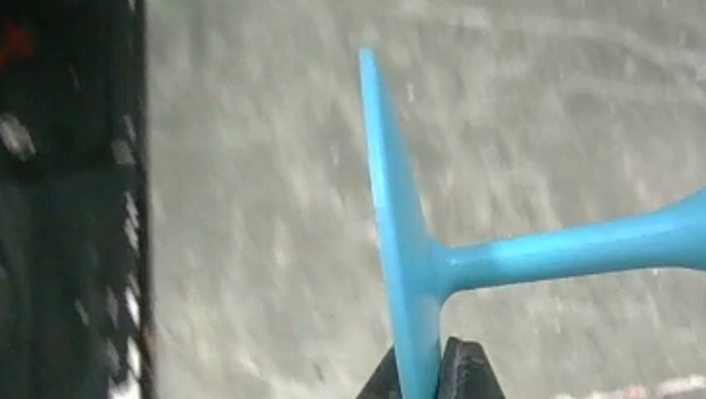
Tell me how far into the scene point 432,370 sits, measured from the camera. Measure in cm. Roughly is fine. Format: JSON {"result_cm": 12}
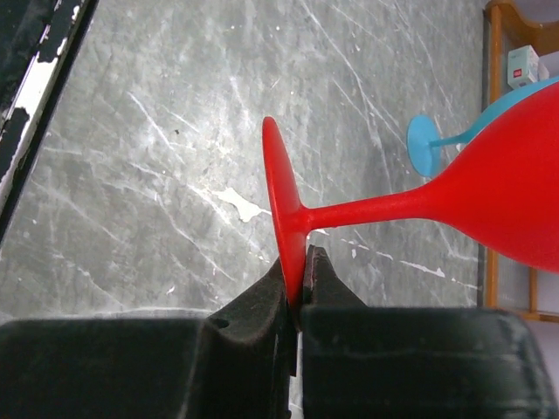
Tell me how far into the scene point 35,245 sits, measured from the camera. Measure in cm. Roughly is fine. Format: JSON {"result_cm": 21}
